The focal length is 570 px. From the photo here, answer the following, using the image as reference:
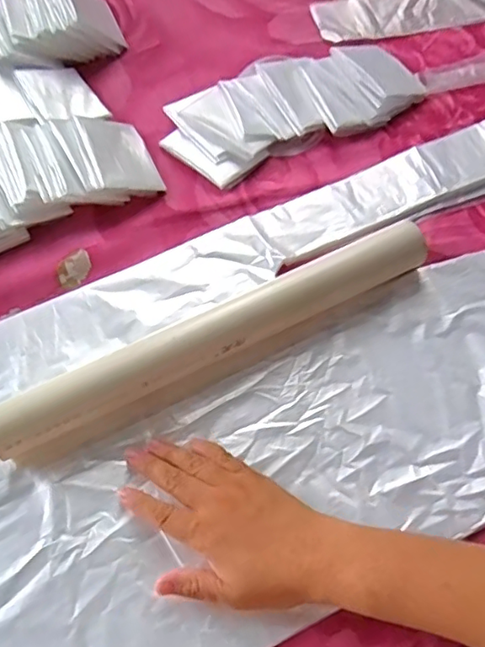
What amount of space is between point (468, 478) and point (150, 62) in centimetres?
48.9

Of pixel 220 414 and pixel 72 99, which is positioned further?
pixel 72 99

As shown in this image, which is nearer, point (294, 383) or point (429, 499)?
point (429, 499)

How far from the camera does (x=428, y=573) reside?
316mm

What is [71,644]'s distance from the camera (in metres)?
0.34

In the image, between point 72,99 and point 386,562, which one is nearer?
point 386,562

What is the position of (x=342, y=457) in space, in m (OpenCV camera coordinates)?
(0.072, 0.098, 0.412)

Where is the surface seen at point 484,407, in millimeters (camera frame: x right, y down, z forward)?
(180, 64, 434)

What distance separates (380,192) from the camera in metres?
0.52

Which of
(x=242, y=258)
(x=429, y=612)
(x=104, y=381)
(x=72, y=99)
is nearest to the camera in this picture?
(x=429, y=612)

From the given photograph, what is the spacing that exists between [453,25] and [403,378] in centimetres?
40.2

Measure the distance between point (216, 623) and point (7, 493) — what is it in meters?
0.17

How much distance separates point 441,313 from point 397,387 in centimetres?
7.5

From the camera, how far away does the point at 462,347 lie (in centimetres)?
45.7

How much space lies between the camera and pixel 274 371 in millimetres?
442

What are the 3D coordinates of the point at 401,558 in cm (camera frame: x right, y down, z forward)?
(9.2, 13.7, 32.6)

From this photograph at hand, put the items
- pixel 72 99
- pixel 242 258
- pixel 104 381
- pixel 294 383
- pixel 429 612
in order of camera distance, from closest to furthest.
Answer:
pixel 429 612 < pixel 104 381 < pixel 294 383 < pixel 242 258 < pixel 72 99

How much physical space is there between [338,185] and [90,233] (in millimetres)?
223

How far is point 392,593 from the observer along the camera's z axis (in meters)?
0.32

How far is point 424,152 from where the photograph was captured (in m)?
0.54

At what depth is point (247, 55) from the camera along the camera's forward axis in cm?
60.5

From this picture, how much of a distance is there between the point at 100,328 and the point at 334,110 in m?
0.30

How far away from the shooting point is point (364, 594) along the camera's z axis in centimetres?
31.8
